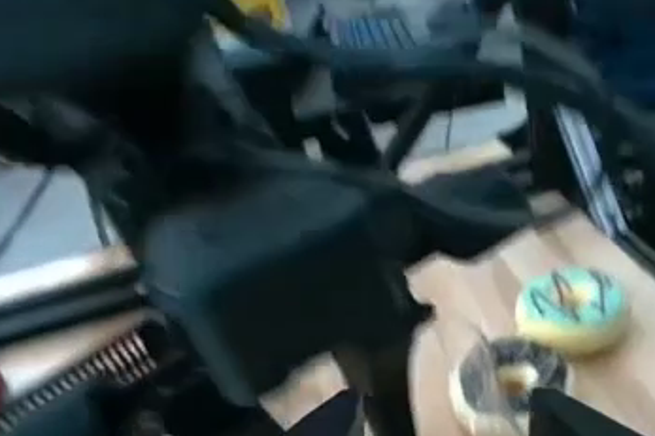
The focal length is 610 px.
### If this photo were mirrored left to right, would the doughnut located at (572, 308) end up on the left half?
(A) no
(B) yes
B

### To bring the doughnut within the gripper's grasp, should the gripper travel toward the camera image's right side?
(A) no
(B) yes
B

